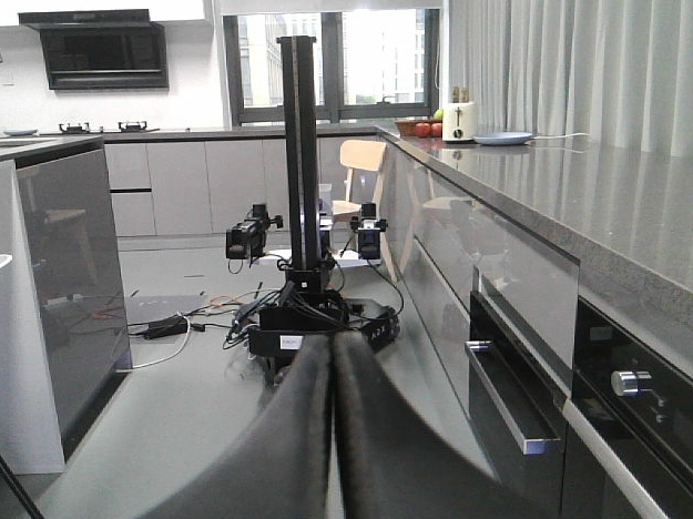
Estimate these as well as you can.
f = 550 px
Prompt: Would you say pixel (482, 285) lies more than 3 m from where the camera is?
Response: no

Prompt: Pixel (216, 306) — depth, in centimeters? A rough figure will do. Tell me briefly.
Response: Seen from the camera, pixel (216, 306) lies at a depth of 288 cm.

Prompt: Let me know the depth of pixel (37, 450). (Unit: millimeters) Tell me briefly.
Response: The estimated depth of pixel (37, 450) from the camera is 1628 mm.

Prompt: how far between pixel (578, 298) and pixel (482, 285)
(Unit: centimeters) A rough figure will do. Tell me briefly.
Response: The segment joining pixel (578, 298) and pixel (482, 285) has a length of 54 cm.

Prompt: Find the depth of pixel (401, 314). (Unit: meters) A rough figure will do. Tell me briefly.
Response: The depth of pixel (401, 314) is 2.71 m.

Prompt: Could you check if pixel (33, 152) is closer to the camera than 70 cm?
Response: no

